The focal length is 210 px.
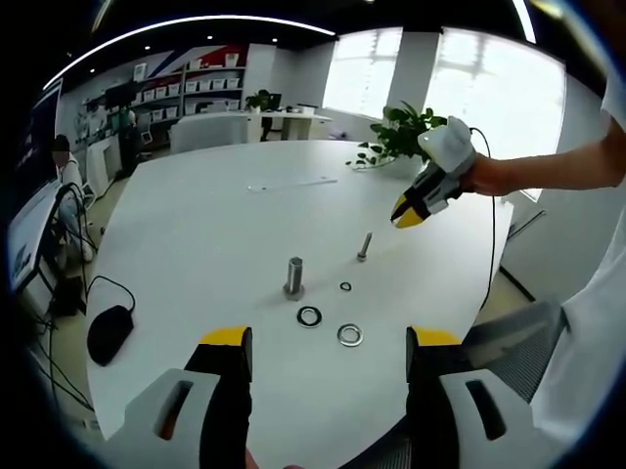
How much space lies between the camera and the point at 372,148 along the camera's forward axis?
0.841 metres

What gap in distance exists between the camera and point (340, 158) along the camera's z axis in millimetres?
962

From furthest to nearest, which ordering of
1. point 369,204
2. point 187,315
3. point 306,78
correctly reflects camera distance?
point 306,78 → point 369,204 → point 187,315

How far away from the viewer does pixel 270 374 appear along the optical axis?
202 mm

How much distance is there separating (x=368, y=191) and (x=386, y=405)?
0.623 metres

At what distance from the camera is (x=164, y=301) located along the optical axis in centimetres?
23.7

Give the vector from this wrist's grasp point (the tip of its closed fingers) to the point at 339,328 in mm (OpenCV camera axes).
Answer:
(18, 67, 155)

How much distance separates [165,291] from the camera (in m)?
0.250

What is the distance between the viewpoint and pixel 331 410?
177 mm

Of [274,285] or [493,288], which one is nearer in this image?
[274,285]

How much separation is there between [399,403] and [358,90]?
407.3 cm

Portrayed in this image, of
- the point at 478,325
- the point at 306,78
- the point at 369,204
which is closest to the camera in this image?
the point at 478,325

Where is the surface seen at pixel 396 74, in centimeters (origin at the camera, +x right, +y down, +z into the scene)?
(111.1, -253.7, 231.0)

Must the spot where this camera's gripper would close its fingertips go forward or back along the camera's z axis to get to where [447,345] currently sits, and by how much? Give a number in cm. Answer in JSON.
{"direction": "back", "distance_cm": 3.8}

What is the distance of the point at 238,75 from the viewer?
10.088ft

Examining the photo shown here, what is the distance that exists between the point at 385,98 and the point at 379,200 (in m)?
3.105

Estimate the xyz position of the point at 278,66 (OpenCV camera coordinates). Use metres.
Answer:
(-1.058, -3.937, 3.440)

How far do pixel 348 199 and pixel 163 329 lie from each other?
1.797ft

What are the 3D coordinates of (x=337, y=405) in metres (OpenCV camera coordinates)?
(0.016, 0.193, 0.184)

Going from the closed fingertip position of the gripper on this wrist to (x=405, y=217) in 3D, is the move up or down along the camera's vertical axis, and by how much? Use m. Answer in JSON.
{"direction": "up", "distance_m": 0.094}

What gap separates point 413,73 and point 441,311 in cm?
331.7

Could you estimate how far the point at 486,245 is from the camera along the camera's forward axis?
55.8 cm

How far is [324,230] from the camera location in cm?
45.3

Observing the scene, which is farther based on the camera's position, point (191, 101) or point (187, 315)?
point (191, 101)

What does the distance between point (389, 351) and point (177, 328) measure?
0.298 meters

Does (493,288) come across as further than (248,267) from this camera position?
Yes

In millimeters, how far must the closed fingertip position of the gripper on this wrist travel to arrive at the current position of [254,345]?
164
